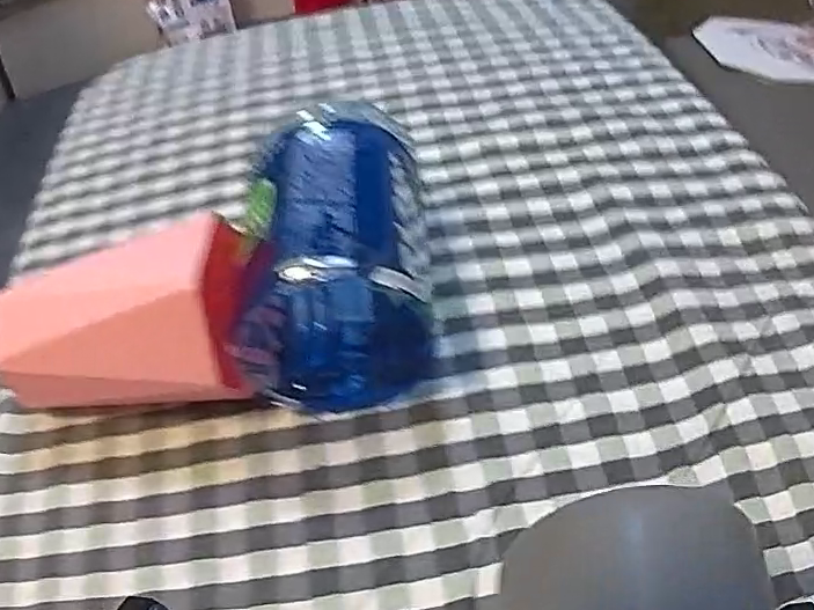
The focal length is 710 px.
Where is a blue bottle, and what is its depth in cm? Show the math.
Position in the image: (335, 325)
Edges: (248, 257), (427, 257)
Span in pixels = 427 - 248 = 179 px
True span ≈ 5.8 cm
Depth = focal length × true span / span in pixels = 710 × 5.8 / 179 = 23.0 cm
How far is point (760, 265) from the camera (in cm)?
29.4
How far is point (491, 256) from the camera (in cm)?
29.8
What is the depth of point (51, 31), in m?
1.46
